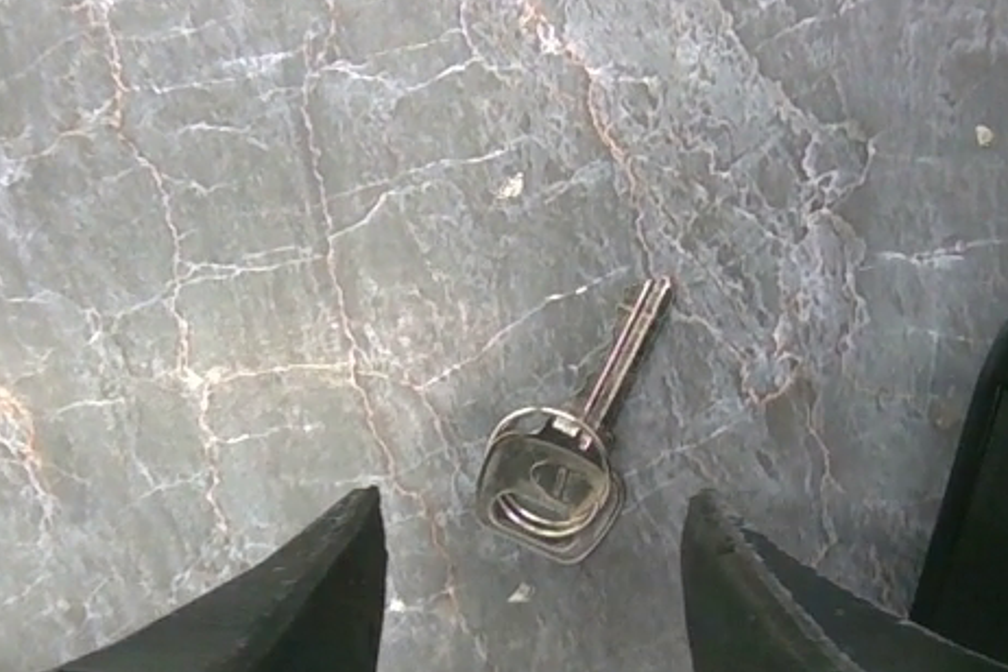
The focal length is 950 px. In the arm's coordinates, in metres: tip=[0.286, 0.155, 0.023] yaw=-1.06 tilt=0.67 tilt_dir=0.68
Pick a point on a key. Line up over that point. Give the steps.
Key: pixel (548, 492)
Going straight down, the gripper lands at: (545, 469)
Offset right in the image ≈ 0.001 m
Offset up in the image ≈ -0.004 m
Image right, in the arm's axes = (cos(yaw), sin(yaw)) = (cos(-1.06), sin(-1.06)) = (0.489, -0.872)
Image up, in the arm's axes = (-sin(yaw), cos(yaw)) = (0.872, 0.489)
Move = offset right · image right + offset up · image up = 0.001 · (0.489, -0.872) + (-0.004) · (0.872, 0.489) = (-0.003, -0.003) m
New position = tip + move = (0.286, 0.155) + (-0.003, -0.003) = (0.283, 0.152) m
Length of the move = √((-0.003)² + (-0.003)²) = 0.004 m
Lined up already (within 0.02 m)? 0.004 < 0.02, so yes
